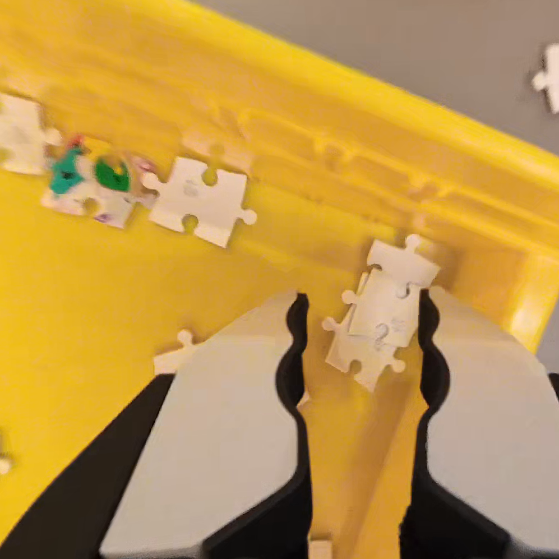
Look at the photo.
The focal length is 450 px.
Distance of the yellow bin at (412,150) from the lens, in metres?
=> about 0.086 metres
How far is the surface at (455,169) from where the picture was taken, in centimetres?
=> about 8.7 centimetres
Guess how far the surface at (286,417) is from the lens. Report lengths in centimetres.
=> about 8.1 centimetres
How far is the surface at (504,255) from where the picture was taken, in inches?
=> about 5.4 inches
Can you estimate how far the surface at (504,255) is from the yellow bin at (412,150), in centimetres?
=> about 7.2 centimetres
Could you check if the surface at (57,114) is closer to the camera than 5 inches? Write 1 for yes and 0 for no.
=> 0
